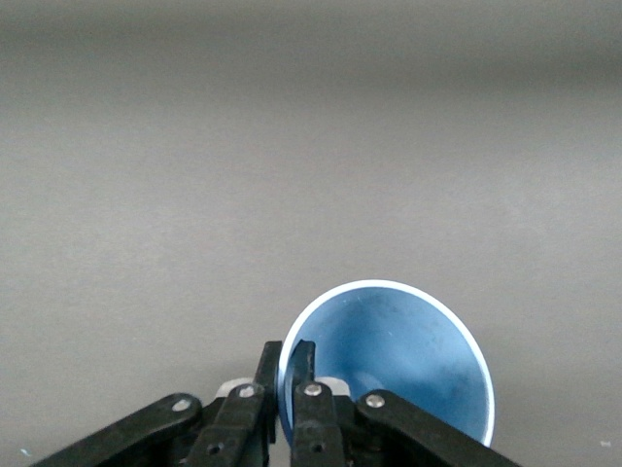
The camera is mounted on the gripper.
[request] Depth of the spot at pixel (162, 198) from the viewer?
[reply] 31.9 centimeters.
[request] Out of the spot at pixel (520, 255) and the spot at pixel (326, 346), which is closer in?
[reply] The spot at pixel (326, 346).
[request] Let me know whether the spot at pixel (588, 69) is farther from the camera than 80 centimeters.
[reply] Nope.
